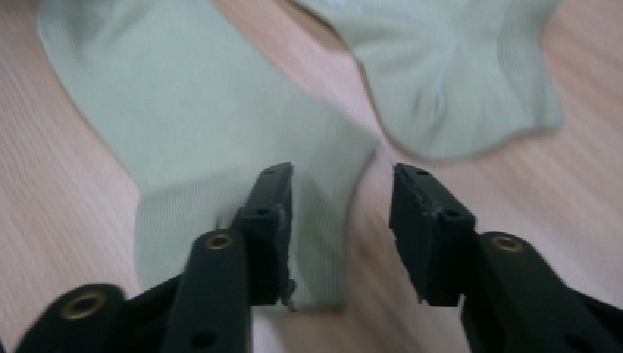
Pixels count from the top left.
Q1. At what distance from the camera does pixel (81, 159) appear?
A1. 13.3 cm

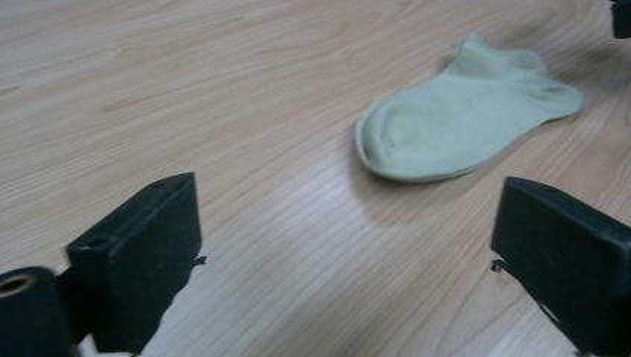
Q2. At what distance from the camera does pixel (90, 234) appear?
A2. 6.1 cm

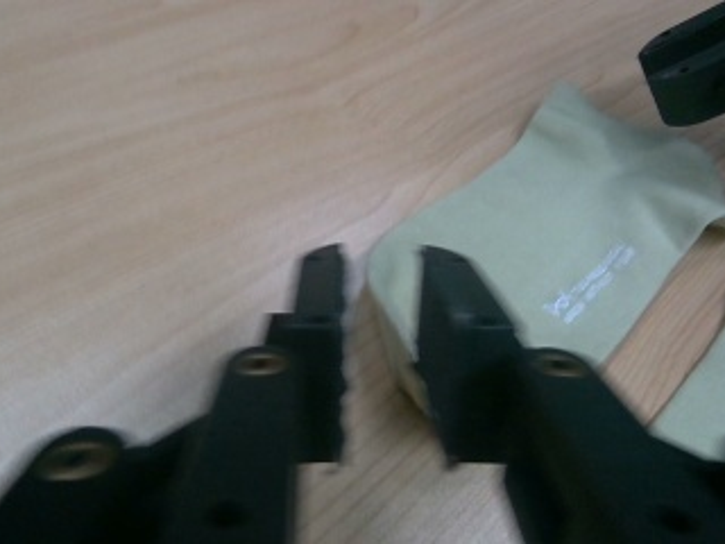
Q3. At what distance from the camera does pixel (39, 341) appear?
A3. 13.0 cm

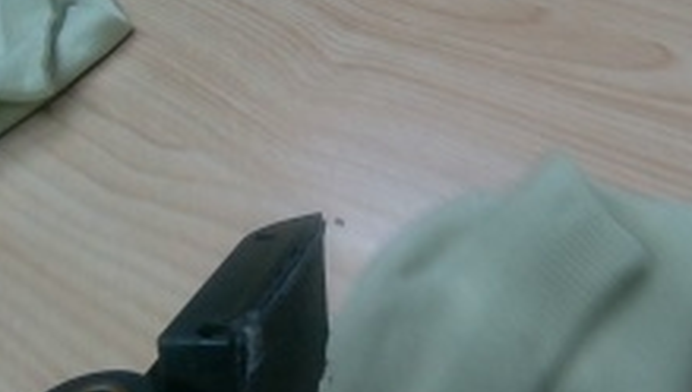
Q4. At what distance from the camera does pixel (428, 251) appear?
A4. 14.6 cm

